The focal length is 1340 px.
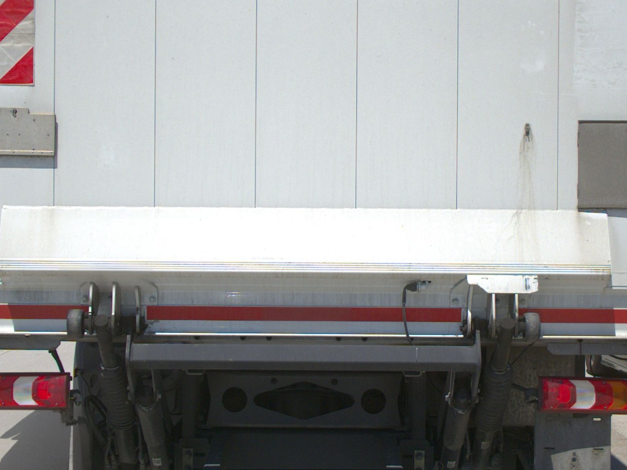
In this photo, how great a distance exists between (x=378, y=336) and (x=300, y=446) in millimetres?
842

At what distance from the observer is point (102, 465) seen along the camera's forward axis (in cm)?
522

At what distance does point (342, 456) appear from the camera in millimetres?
5116

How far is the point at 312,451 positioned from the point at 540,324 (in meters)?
1.06

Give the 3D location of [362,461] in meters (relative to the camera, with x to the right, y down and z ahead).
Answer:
(0.19, 0.87, 5.19)

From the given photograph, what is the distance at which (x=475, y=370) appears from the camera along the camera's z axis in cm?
626

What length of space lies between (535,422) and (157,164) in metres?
2.08

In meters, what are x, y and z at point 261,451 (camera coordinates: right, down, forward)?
(-0.20, 0.84, 5.25)

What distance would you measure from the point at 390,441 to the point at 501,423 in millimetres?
788

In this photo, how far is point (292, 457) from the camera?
5.20m

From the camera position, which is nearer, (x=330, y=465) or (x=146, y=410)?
(x=330, y=465)

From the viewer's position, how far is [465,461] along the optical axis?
195 inches

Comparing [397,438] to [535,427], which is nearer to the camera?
[397,438]

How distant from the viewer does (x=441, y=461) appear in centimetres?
517

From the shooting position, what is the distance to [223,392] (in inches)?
200

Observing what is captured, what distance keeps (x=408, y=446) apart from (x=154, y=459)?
103 centimetres

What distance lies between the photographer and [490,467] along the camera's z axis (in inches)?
192

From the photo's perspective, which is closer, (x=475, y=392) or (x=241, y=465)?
(x=241, y=465)

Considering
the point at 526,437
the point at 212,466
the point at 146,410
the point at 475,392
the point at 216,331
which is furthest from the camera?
the point at 146,410

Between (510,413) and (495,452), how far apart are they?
0.99 metres

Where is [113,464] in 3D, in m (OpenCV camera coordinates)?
(-0.75, 0.86, 5.04)

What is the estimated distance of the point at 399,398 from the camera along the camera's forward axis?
6275mm

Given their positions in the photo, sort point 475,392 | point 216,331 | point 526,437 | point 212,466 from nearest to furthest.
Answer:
1. point 216,331
2. point 212,466
3. point 526,437
4. point 475,392
